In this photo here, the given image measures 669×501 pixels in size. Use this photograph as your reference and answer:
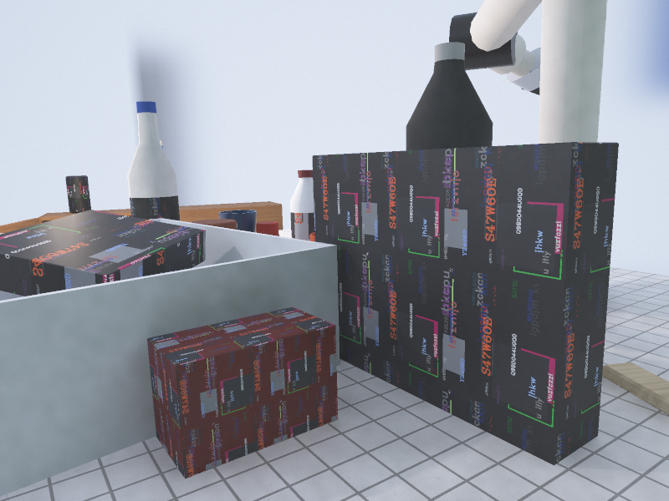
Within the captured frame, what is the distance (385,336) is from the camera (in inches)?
17.38

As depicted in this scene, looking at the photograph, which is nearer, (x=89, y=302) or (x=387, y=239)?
(x=89, y=302)

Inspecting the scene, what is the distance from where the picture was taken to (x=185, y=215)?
1.655 meters

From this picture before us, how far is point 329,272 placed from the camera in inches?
18.38

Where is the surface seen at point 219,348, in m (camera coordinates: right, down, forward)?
(-0.076, 0.065, 0.328)

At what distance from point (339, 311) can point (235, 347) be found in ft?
0.591

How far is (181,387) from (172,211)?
21.87 inches

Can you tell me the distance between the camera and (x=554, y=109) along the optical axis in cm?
62.0

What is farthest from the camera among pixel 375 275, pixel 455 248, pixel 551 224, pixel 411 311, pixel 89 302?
pixel 375 275

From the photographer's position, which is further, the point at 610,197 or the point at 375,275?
the point at 375,275

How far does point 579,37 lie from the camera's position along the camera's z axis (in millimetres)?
577

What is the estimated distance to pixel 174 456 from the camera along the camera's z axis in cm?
33.0

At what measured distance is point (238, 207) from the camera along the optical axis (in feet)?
5.631

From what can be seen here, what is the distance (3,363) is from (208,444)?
133 millimetres

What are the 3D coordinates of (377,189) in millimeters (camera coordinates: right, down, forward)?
(37, -53, 425)

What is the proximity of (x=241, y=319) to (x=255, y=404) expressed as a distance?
7.4cm

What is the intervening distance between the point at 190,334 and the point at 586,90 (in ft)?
1.765

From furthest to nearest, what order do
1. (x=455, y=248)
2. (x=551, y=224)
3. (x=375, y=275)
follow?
(x=375, y=275) > (x=455, y=248) > (x=551, y=224)

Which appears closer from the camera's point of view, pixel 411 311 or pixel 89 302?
pixel 89 302

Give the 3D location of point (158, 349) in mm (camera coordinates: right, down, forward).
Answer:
(-117, 66, 331)

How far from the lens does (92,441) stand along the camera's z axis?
338 millimetres

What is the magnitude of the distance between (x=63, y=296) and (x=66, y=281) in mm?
148

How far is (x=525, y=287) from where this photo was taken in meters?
0.321
